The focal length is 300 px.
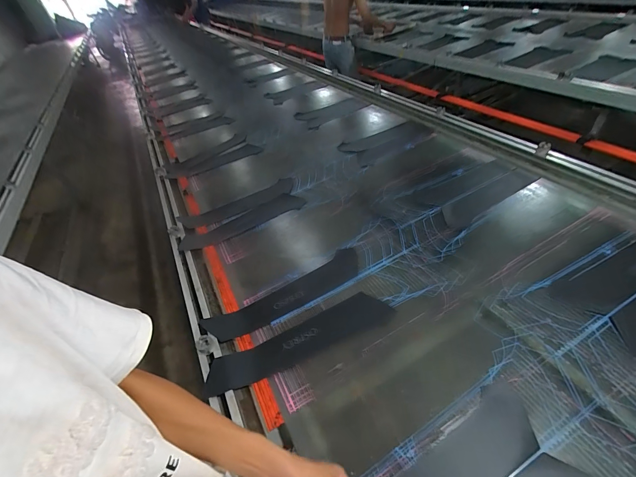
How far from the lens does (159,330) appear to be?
5.756 ft

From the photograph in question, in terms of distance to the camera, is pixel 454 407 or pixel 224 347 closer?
pixel 454 407

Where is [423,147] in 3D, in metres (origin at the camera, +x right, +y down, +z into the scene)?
(0.465, -0.399, 1.311)

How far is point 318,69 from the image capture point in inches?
80.84

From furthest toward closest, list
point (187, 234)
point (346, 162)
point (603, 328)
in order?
point (346, 162) > point (187, 234) > point (603, 328)

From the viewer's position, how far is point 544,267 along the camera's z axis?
2.594ft

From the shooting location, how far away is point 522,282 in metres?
0.763

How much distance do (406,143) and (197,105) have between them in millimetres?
1653

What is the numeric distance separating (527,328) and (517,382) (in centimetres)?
13.7

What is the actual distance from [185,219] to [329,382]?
763 millimetres

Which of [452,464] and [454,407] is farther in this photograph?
[454,407]

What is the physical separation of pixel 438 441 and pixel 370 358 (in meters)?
0.190

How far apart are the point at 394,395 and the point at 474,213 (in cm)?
63.7

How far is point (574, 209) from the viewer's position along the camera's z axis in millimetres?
954

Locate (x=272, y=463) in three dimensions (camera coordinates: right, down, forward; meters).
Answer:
(-0.058, 0.288, 0.381)

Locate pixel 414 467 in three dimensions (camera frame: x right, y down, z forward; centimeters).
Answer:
(16.9, 40.1, 52.3)

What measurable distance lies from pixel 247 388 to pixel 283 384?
0.078m

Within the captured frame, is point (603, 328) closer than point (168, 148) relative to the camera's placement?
Yes

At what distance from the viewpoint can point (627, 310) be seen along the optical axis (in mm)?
681

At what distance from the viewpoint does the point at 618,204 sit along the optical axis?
95.0 centimetres

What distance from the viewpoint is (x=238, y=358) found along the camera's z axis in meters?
0.687

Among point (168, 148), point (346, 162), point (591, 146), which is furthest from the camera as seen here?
point (591, 146)

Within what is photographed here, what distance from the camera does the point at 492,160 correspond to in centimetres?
121.6
